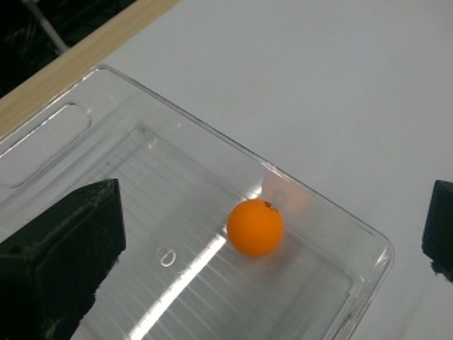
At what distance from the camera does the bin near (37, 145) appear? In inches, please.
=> 9.9 in
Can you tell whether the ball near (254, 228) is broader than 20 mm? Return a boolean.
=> True
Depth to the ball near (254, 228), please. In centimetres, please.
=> 20.4 cm
